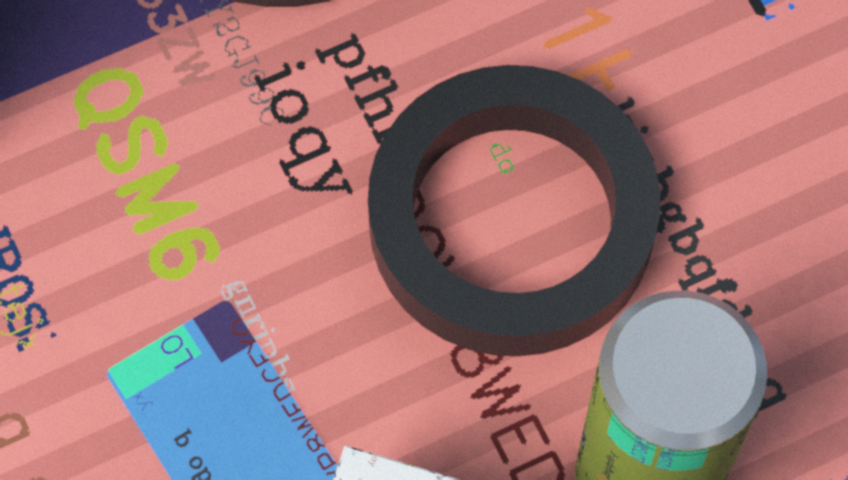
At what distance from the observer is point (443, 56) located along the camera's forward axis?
0.927 m

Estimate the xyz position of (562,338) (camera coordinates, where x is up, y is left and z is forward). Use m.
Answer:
(-0.036, -0.051, 0.872)

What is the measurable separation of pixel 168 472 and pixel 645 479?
0.191m

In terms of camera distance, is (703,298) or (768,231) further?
(768,231)

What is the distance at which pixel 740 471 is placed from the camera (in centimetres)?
86.6

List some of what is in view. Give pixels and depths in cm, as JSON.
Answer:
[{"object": "can", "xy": [672, 391], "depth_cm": 73.6}]

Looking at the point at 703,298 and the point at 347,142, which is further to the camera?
the point at 347,142

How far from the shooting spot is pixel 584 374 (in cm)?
87.9

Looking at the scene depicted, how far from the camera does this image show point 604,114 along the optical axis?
89.1cm

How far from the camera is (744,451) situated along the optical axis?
0.868 meters

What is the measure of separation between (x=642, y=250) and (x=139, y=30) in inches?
8.66

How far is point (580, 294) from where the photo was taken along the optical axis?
865 mm

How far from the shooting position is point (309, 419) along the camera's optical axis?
873 millimetres

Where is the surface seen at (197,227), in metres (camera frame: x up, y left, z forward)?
(0.005, 0.087, 0.900)

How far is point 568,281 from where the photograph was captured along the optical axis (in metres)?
0.867

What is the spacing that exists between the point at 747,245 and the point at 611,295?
0.066 m

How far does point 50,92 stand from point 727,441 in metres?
0.326

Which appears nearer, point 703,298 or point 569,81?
point 703,298
